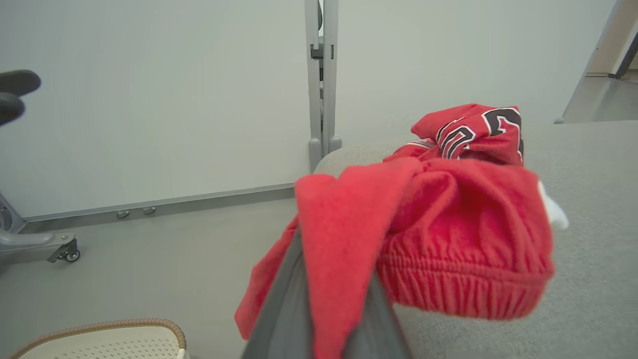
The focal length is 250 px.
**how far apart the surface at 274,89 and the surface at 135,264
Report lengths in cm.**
59.8

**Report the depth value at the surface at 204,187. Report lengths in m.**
0.756

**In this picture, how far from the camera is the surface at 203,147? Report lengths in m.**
0.689

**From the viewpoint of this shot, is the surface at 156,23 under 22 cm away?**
no

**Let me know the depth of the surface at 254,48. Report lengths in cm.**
58.3

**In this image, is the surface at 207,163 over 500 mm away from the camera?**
yes

